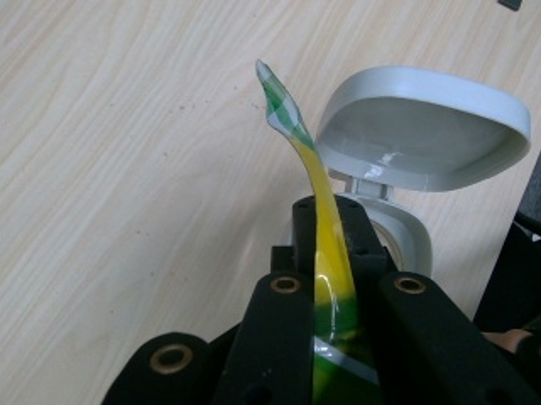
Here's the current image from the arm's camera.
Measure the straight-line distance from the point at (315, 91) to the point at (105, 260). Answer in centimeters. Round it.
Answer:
around 21 cm
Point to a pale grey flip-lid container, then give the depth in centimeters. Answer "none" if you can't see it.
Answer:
(420, 134), 15 cm
